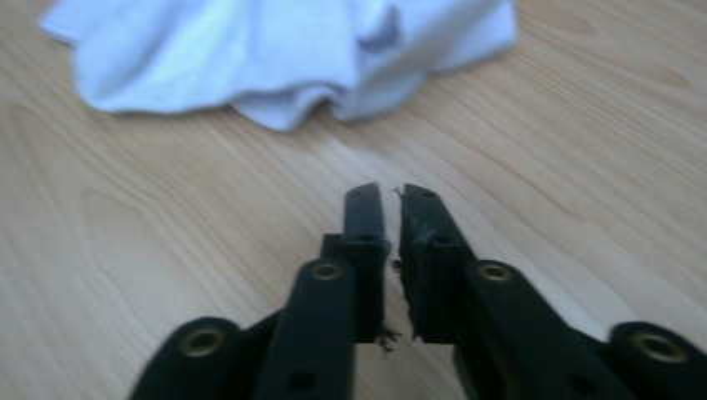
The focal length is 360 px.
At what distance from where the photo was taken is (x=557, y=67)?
0.566 ft

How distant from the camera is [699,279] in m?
0.134

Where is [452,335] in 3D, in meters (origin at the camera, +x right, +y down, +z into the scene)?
(0.021, 0.029, 0.078)

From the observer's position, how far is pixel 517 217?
14.3 centimetres

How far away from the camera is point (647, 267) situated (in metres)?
0.135

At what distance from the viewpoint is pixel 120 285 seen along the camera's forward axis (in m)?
0.130

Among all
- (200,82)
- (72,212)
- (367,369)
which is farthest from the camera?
(200,82)

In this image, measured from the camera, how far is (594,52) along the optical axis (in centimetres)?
17.7

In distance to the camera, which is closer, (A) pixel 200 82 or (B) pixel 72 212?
(B) pixel 72 212

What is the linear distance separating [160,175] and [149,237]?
26 millimetres

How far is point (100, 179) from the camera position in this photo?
0.146 m

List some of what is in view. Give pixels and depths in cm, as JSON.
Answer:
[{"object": "crumpled white cloth", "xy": [284, 57], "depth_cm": 15.1}]

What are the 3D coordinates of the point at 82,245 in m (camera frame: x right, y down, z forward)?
(-0.102, 0.017, 0.135)

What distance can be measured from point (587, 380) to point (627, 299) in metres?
0.109

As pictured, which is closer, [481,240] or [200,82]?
[481,240]

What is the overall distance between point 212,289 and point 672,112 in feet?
0.692

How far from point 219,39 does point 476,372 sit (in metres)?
0.175

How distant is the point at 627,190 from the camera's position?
0.148 meters
